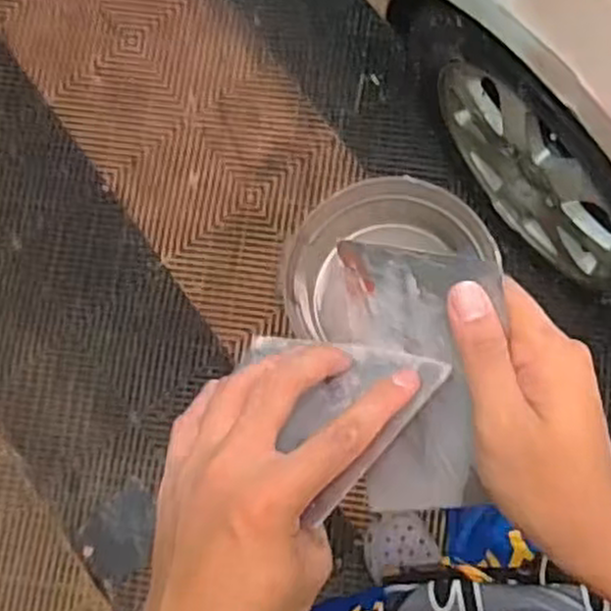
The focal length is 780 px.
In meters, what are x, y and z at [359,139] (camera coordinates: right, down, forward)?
(0.106, -0.322, 1.472)

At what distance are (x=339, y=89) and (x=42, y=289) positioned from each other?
675mm

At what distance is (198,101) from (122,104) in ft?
0.492

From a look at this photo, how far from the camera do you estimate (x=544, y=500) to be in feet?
1.069

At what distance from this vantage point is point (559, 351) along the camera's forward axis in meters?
0.331

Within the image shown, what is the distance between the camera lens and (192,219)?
148.0 cm

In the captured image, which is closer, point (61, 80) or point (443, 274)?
point (443, 274)

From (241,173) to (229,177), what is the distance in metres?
0.025

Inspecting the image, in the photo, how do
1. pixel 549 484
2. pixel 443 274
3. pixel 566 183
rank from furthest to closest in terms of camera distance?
1. pixel 566 183
2. pixel 443 274
3. pixel 549 484

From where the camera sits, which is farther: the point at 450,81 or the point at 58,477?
the point at 58,477

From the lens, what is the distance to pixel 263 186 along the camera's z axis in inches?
57.63

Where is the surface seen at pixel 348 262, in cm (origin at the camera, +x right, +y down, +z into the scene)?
(2.3, -2.3, 40.6)

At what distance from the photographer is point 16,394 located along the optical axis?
58.22 inches

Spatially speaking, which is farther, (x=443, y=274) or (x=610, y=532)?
(x=443, y=274)

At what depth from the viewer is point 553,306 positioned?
1.356m

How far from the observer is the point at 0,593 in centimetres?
145.4

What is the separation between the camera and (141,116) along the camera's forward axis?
59.81 inches

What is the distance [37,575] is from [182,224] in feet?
2.223

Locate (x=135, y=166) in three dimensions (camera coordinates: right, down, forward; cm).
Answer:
(-32.1, -27.1, 150.5)

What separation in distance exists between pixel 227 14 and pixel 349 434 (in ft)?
4.379

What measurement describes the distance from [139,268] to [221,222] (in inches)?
7.01

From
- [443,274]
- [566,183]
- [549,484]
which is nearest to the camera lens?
[549,484]

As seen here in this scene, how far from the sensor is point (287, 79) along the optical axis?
1.488 meters
